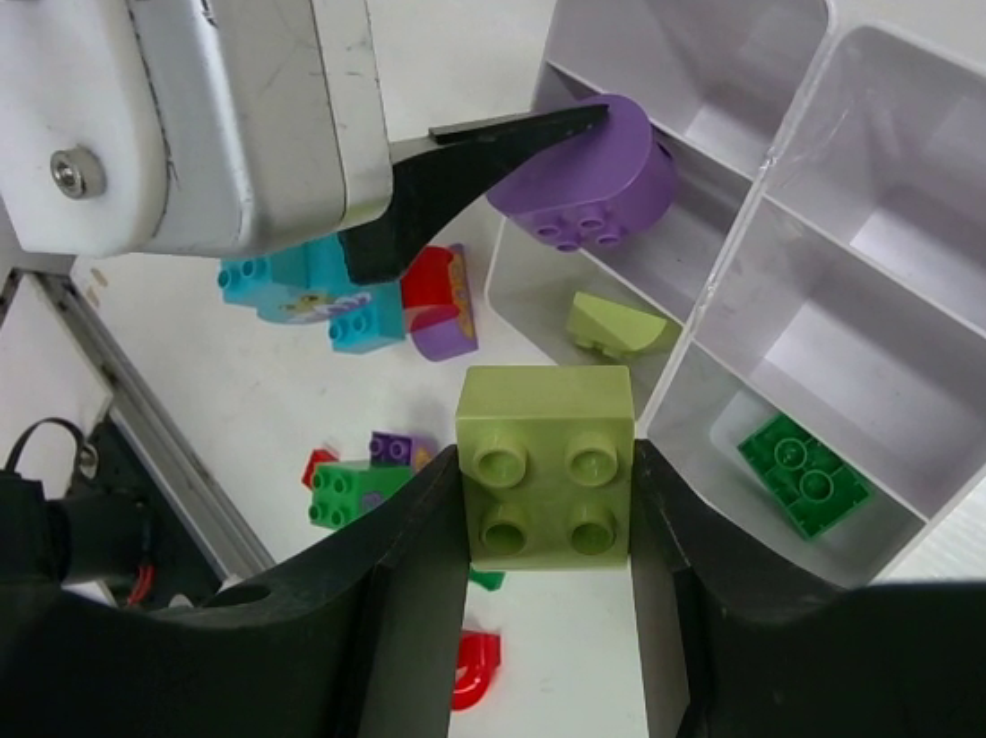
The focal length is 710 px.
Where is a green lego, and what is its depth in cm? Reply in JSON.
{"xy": [544, 432], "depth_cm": 12.9}
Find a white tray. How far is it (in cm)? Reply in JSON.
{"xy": [899, 253], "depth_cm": 29.1}
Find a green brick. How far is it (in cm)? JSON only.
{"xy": [348, 488], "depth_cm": 34.8}
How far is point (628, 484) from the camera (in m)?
0.14
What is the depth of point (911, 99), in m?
0.20
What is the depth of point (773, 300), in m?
0.28
